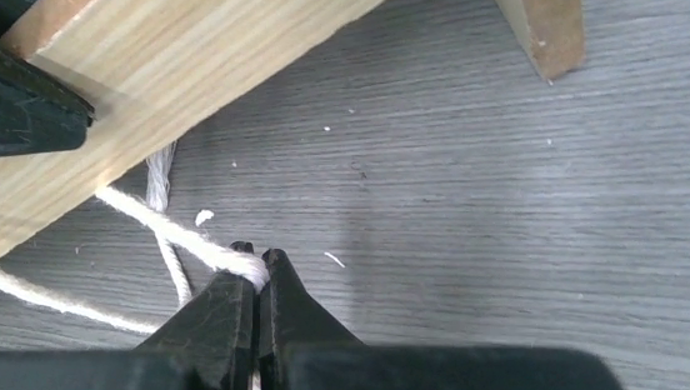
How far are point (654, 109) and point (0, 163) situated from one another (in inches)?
7.16

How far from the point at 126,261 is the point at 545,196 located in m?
0.181

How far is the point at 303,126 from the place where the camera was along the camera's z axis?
0.707ft

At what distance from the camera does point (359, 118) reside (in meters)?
0.206

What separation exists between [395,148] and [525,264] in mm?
58

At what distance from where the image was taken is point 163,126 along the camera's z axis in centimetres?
13.6

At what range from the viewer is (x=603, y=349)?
0.167 meters

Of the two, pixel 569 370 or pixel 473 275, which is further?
pixel 473 275

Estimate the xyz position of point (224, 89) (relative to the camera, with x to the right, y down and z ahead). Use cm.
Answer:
(-3.0, -2.7, 13.3)

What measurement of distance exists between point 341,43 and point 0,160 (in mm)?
132

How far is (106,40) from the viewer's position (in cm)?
10.5

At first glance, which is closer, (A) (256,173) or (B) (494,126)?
(B) (494,126)

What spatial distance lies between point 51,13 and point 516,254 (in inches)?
5.79

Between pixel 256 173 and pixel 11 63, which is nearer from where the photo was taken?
pixel 11 63

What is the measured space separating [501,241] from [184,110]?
108 mm

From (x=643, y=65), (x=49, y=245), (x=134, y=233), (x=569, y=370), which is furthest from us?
(x=49, y=245)

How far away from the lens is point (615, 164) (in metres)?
0.172

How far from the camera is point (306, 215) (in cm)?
21.0

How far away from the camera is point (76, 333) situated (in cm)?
25.4

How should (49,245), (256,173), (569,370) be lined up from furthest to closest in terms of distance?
(49,245) > (256,173) > (569,370)

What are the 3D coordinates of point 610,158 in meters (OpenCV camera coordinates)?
(0.078, -0.011, 0.172)

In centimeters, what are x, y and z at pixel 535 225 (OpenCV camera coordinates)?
(5.8, 1.0, 17.8)

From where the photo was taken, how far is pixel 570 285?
0.565 feet
